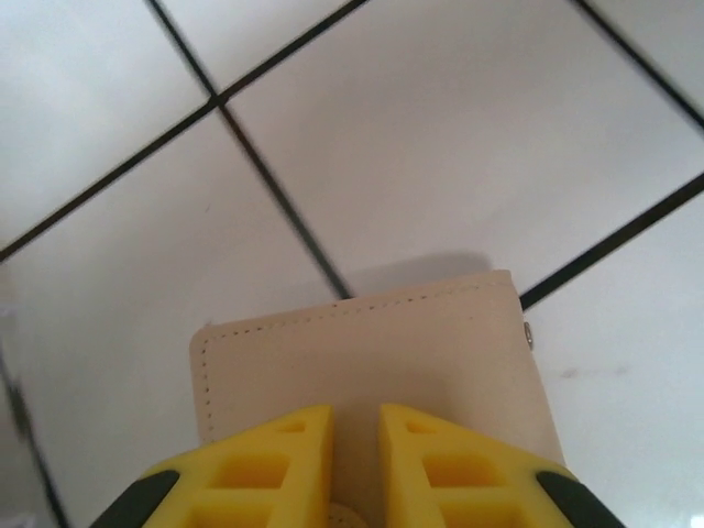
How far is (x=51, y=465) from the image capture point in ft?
0.40

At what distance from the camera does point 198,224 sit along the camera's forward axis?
0.411 feet

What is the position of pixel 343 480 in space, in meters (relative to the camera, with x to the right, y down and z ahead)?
(-0.001, 0.046, 0.094)

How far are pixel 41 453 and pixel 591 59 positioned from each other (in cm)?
18.6

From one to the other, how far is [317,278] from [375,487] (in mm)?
52

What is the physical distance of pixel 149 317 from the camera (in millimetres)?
123

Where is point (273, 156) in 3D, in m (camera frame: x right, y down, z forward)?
(-0.022, -0.032, 0.125)

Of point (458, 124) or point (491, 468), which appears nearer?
point (491, 468)

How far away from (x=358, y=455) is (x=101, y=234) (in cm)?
9.9

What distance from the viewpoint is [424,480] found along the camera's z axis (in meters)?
0.06

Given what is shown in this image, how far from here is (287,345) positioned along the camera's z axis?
0.10 metres

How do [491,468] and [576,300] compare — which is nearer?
[491,468]

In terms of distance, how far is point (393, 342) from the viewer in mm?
99

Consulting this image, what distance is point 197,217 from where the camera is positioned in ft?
0.41

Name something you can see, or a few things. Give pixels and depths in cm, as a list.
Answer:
- card holder [363,342]: 10.0 cm

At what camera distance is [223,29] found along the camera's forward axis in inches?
5.32

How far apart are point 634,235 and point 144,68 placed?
150mm

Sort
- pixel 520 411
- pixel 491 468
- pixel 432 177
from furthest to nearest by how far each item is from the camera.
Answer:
pixel 432 177
pixel 520 411
pixel 491 468
